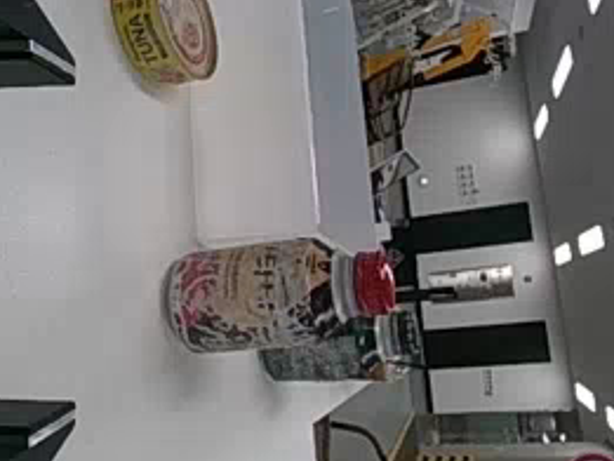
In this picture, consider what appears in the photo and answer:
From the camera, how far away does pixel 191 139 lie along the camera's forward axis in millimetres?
389

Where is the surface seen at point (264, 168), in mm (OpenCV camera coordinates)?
(-31, -45, 369)

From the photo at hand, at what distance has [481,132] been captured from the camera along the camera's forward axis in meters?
6.659

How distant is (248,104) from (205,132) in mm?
39

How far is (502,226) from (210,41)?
6.491 metres

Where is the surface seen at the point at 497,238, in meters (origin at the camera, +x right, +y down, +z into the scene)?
(2.361, 0.104, 6.319)

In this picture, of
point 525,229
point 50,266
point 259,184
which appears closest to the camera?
point 50,266

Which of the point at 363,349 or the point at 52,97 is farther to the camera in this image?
the point at 363,349

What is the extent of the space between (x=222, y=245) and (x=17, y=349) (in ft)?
0.545

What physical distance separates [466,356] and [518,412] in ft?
3.563

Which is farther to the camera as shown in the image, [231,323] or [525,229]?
[525,229]

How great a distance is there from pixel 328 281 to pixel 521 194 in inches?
269.47

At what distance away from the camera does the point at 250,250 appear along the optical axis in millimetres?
325

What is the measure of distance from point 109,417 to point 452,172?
6631 millimetres

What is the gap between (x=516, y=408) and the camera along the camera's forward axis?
6513mm

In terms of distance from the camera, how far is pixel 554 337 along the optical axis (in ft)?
21.241

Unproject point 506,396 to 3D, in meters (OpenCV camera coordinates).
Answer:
(2.575, 2.142, 6.513)

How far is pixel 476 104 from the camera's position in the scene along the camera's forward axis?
21.900 feet

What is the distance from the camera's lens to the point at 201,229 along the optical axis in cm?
37.6

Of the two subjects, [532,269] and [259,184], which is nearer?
[259,184]

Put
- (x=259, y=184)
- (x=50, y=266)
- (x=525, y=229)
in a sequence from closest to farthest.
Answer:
1. (x=50, y=266)
2. (x=259, y=184)
3. (x=525, y=229)

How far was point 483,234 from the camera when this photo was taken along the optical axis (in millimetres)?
6378

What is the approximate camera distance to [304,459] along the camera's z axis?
51.7 centimetres
